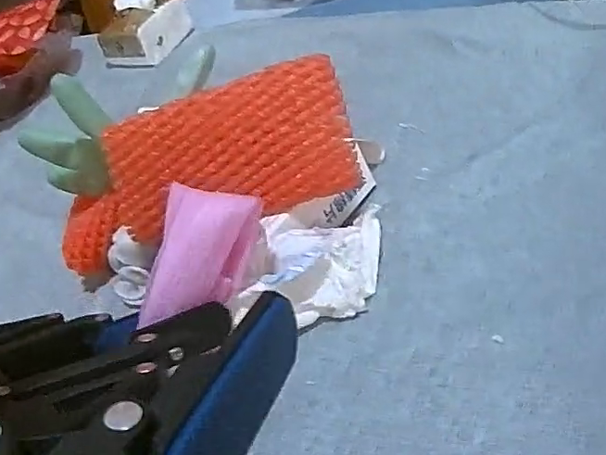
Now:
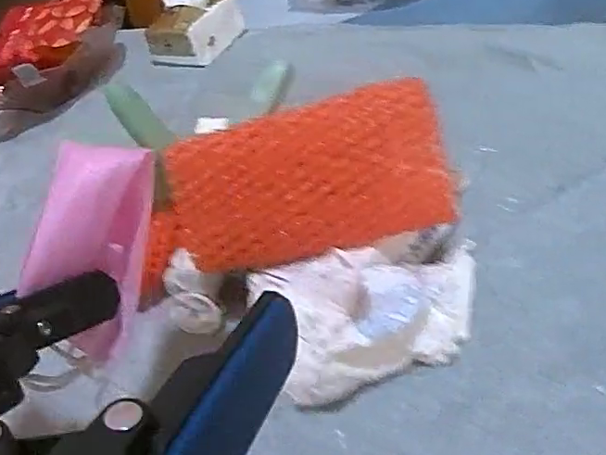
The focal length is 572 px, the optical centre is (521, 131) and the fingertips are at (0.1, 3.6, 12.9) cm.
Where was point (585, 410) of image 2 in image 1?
[483, 360]
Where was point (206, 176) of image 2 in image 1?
[137, 154]
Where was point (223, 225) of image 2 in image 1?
[153, 199]
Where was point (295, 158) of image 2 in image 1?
[213, 134]
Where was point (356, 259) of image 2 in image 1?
[270, 225]
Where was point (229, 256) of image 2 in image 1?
[159, 227]
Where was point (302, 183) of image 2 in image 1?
[220, 155]
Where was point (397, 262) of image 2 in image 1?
[309, 227]
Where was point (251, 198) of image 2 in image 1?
[176, 172]
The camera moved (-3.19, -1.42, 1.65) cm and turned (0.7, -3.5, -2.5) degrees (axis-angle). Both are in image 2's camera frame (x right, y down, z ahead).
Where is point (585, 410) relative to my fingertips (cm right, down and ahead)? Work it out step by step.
Same point in image 1: (483, 360)
Lens distortion: too large to triangulate
Depth by eye ≈ 20.5 cm
Right of the camera ≈ 2.5 cm
Down from the camera ≈ 11.0 cm
Offset = (right, down, depth) − fingertips = (2.5, 11.0, 20.5) − (0.1, 3.6, 12.9) = (2.4, 7.4, 7.6) cm
Between the fingers? no
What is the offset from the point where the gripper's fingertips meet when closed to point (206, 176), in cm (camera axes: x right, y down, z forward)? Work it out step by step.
Same point in image 1: (137, 154)
Lens distortion: too large to triangulate
Depth by eye ≈ 22.6 cm
Right of the camera ≈ -14.0 cm
Down from the camera ≈ 2.0 cm
Offset = (right, down, depth) − fingertips = (-14.0, 2.0, 22.6) − (0.1, 3.6, 12.9) = (-14.1, -1.6, 9.7) cm
Between the fingers? no
